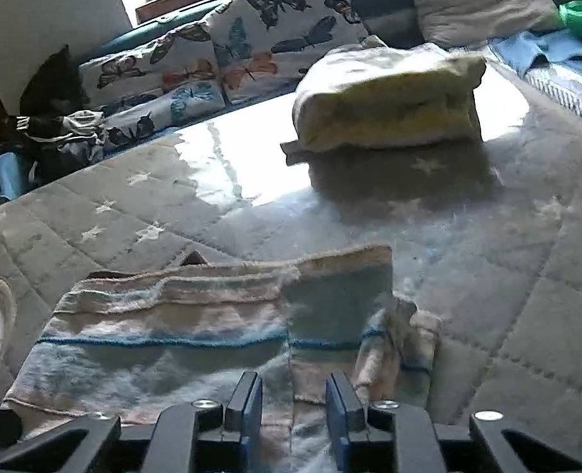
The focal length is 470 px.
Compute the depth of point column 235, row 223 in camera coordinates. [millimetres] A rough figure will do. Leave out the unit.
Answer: 335
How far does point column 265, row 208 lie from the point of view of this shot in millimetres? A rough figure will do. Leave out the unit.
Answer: 341
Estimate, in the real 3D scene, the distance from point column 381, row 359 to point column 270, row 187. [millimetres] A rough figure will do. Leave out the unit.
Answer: 216
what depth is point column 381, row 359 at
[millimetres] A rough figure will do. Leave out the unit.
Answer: 170
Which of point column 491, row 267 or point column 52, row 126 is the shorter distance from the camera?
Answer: point column 491, row 267
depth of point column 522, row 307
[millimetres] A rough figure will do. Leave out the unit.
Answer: 204
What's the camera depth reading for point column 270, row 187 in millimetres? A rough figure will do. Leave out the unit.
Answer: 363
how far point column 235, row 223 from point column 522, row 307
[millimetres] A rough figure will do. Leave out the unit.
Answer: 202
